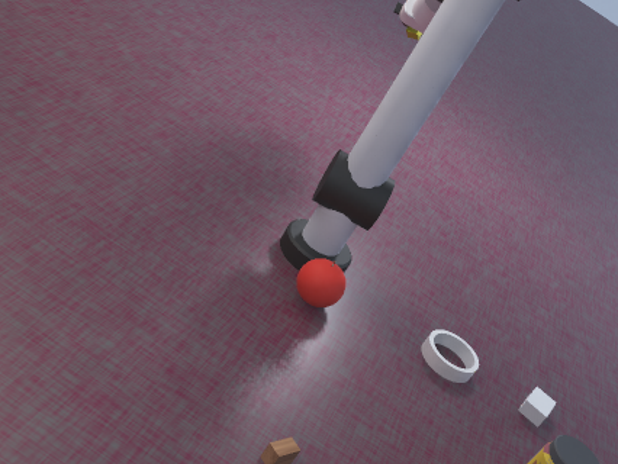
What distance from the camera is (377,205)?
128.2 cm

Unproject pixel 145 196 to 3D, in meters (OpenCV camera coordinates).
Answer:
(-0.243, -0.052, 1.300)

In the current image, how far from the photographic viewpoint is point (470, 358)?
135.0cm

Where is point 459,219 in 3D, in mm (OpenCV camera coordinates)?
(313, -25, 1792)

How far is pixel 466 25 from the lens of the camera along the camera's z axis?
1139 millimetres

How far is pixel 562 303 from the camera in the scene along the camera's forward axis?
171.7cm

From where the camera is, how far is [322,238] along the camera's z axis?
4.370 feet

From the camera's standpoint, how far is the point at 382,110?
123.3cm

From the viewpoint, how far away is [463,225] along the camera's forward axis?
1780 mm

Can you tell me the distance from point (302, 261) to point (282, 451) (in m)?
0.412

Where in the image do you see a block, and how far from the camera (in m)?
(537,406), 1.319 m

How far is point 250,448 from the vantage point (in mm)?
992
